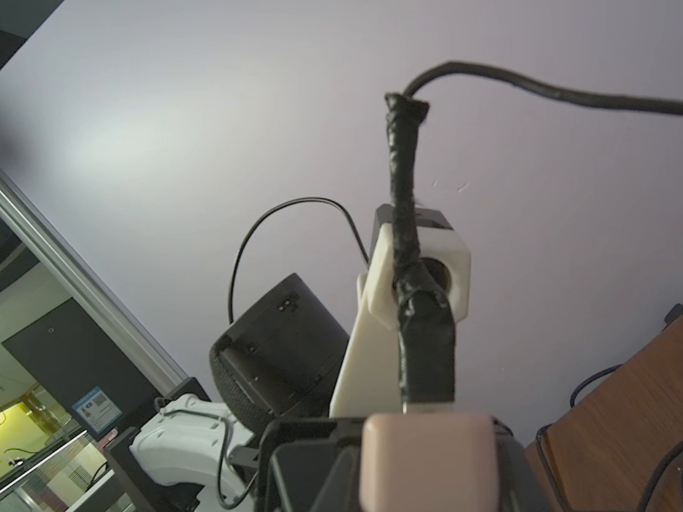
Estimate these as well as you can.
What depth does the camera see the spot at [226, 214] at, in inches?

26.3 in

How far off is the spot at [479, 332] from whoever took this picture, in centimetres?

62.6 cm

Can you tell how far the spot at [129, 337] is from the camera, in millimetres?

709 mm

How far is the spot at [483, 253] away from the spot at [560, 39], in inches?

12.2 in

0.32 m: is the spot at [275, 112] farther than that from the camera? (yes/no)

yes

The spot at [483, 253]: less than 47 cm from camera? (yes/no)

no

